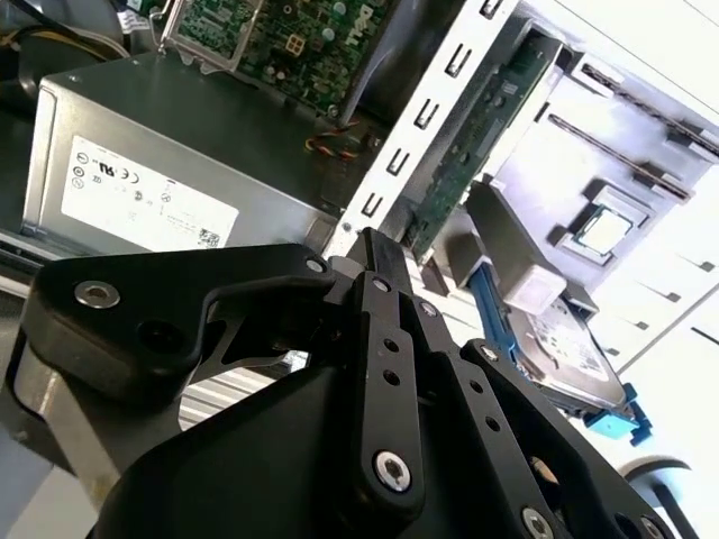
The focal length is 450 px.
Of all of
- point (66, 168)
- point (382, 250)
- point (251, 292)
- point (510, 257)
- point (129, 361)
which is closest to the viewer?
point (129, 361)

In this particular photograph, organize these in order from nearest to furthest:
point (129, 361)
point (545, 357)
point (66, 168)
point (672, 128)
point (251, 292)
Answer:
1. point (129, 361)
2. point (251, 292)
3. point (66, 168)
4. point (545, 357)
5. point (672, 128)

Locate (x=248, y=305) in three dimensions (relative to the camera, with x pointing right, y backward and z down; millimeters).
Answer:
(-24, -96, 8)

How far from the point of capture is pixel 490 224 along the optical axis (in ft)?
1.077

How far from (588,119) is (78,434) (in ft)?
1.211

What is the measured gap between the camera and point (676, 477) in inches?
73.09

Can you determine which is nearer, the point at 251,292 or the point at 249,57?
the point at 251,292

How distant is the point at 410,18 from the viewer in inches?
6.73

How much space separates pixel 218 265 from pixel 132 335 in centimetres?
3.0

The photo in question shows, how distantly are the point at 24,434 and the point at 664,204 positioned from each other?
0.436m

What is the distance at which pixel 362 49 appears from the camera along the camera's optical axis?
305 mm

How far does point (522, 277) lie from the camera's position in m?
0.249

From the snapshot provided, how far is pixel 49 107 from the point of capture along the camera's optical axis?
18.9 cm

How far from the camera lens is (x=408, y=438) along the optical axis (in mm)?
69

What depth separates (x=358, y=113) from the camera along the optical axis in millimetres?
194

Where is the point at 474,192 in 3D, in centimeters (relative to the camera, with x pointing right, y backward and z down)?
(9.7, -37.0, -6.3)

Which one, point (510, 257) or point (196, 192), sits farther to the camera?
point (510, 257)

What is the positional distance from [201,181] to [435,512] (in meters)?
0.181

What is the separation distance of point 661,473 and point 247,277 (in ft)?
7.649

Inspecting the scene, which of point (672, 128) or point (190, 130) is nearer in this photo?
point (190, 130)

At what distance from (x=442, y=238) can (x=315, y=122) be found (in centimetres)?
14.7

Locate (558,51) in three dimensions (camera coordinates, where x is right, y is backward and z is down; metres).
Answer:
(0.113, -0.248, -0.123)

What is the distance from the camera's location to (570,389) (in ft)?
0.925
